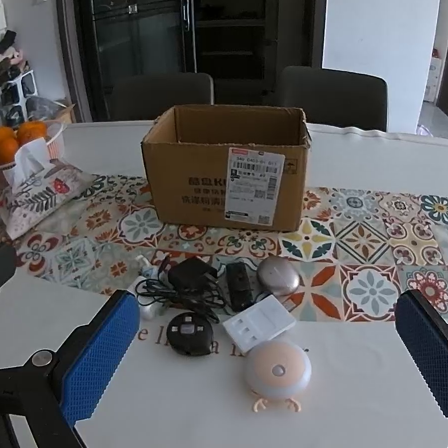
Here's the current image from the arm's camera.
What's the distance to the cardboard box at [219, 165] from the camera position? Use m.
Its depth is about 0.420m.
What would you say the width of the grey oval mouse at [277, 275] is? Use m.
Roughly 0.054m.
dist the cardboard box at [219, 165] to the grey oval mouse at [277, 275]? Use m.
Roughly 0.169m.
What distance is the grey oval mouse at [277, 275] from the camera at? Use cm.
38.7cm.
